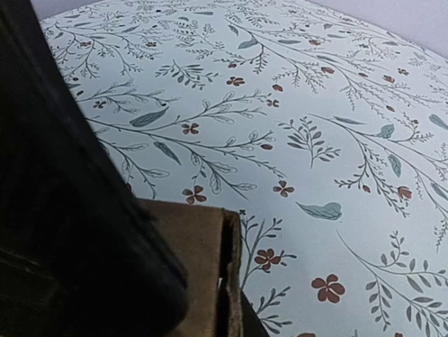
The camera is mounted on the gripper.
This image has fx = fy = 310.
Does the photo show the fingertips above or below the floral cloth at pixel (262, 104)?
The fingertips appear below the floral cloth at pixel (262, 104) in the photo.
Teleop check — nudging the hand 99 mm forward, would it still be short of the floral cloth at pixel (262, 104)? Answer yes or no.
Yes
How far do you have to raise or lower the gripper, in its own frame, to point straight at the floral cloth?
It's 9 mm up.
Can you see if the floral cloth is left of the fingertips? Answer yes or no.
No
